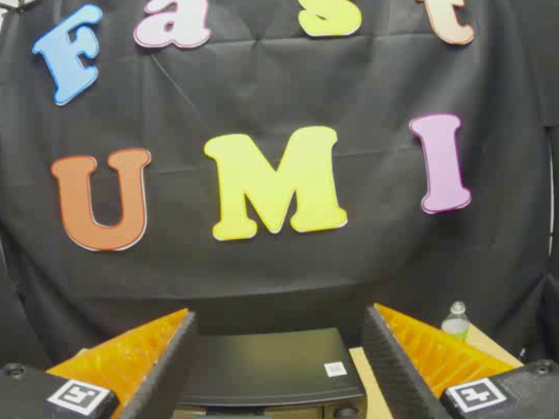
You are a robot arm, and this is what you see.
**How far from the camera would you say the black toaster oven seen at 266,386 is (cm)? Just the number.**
43.0

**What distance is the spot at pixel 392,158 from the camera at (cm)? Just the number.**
89.1

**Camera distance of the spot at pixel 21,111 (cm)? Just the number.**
79.5

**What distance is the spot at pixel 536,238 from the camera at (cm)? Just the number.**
91.7

